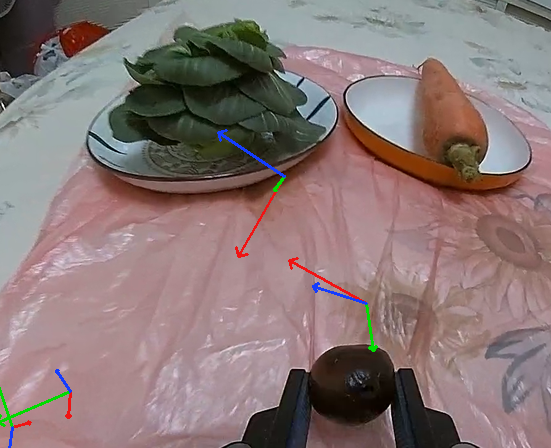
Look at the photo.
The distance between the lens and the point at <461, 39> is 60.2 centimeters.
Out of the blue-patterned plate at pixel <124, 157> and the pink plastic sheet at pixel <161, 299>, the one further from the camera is the blue-patterned plate.
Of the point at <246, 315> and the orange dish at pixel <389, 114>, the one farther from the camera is the orange dish at pixel <389, 114>.
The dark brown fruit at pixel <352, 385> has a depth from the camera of 9.8 centimeters.
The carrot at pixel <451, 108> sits 25.0 centimeters from the camera.
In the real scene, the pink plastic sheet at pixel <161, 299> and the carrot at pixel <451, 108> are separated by 23.2 centimeters, point to point.
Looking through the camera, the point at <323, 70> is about 36.4 centimeters away.
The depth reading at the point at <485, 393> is 14.1 centimeters.
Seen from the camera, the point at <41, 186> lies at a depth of 24.7 centimeters.
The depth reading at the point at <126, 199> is 22.7 centimeters.
